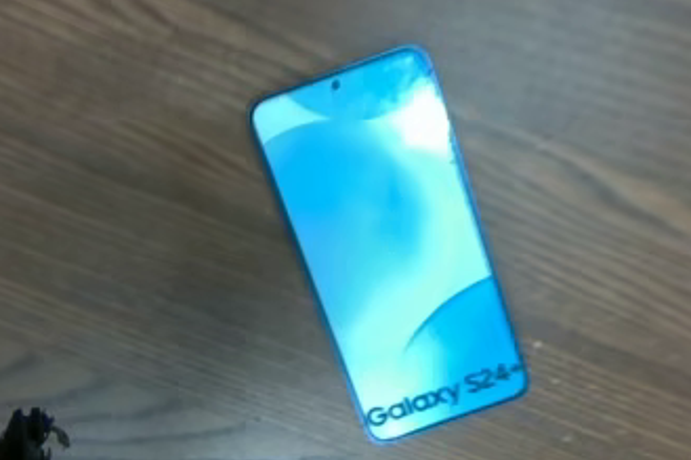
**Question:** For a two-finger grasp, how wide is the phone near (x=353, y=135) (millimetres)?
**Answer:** 74 millimetres

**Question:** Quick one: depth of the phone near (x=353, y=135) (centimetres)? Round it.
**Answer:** 27 centimetres

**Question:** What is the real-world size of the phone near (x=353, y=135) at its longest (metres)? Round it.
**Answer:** 0.16 metres

